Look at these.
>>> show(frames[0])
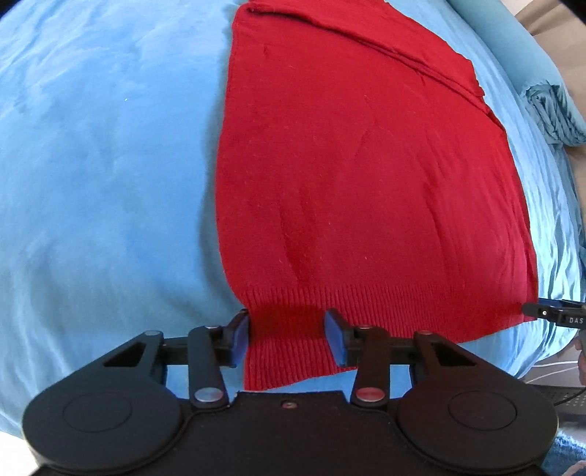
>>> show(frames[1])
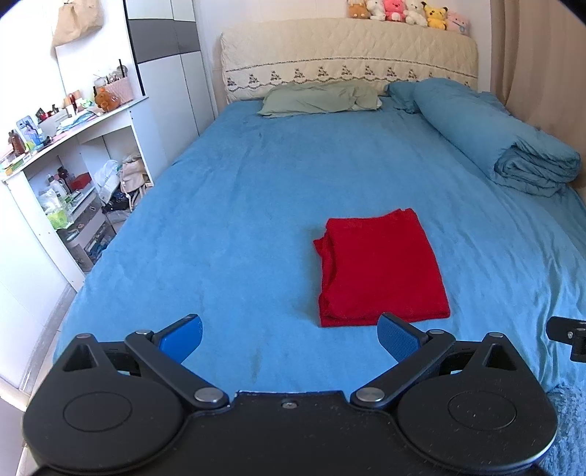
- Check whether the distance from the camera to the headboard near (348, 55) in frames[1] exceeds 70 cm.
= yes
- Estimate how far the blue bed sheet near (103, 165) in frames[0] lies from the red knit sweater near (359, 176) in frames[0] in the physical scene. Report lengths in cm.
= 18.4
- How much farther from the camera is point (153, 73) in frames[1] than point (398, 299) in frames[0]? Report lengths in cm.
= 80.9
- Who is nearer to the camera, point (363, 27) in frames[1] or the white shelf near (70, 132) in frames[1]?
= white shelf near (70, 132) in frames[1]
